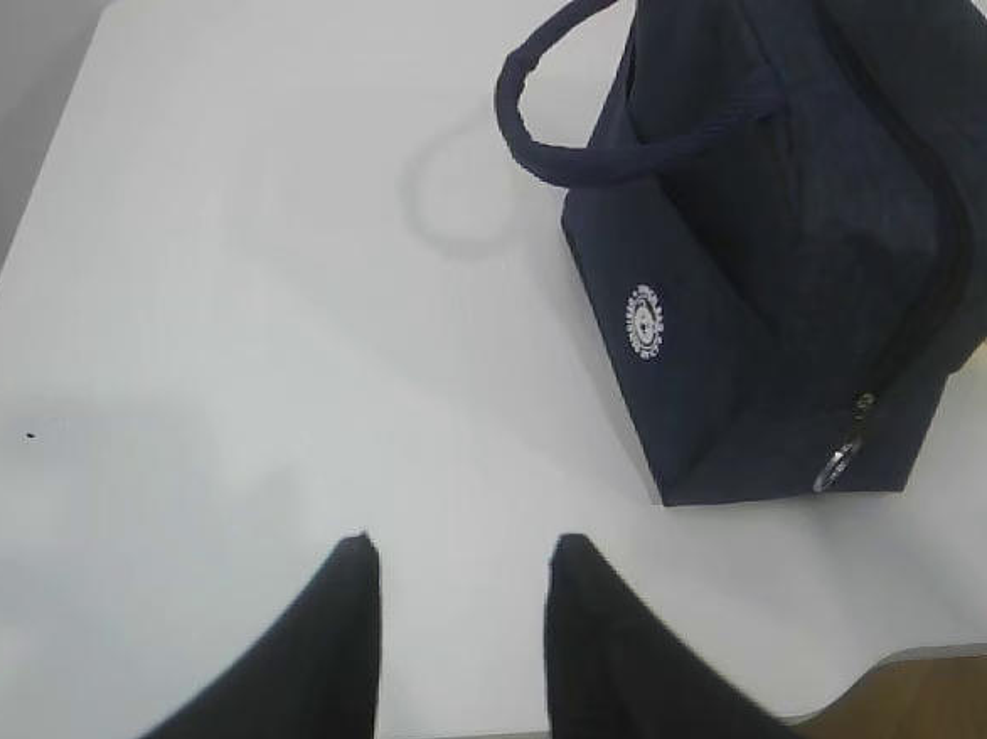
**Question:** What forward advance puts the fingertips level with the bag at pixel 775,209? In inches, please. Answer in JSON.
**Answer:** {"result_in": 6.9}

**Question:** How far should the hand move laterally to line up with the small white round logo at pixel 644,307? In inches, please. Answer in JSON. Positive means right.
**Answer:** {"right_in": 3.3}

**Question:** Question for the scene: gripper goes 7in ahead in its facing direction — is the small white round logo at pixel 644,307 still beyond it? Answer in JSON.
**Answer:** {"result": true}

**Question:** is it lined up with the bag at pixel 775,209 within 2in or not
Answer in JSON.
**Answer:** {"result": false}

